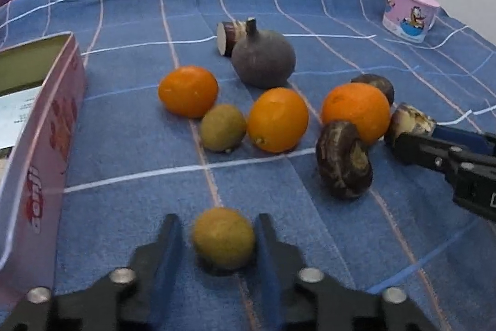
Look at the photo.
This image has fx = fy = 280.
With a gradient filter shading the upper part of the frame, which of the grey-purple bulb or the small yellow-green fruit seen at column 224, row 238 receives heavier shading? the grey-purple bulb
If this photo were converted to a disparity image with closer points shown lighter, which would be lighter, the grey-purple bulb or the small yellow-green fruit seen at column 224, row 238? the small yellow-green fruit
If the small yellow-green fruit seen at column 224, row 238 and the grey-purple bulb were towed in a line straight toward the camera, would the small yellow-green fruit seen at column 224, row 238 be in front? yes
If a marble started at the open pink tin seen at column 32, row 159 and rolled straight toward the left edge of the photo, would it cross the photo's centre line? no
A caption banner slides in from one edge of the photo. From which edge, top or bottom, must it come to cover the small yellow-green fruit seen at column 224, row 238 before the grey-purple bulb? bottom
